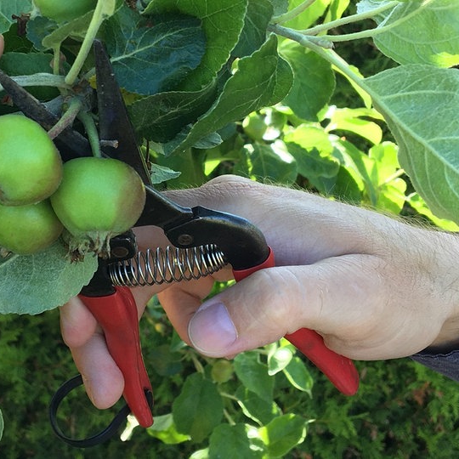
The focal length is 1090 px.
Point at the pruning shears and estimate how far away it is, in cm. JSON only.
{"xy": [158, 265], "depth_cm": 45.1}
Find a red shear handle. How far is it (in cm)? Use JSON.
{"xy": [316, 347], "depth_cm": 49.9}
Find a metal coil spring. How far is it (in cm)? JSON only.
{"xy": [167, 265], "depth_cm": 45.5}
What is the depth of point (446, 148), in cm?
38.2
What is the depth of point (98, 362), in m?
0.522
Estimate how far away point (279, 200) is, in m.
0.519
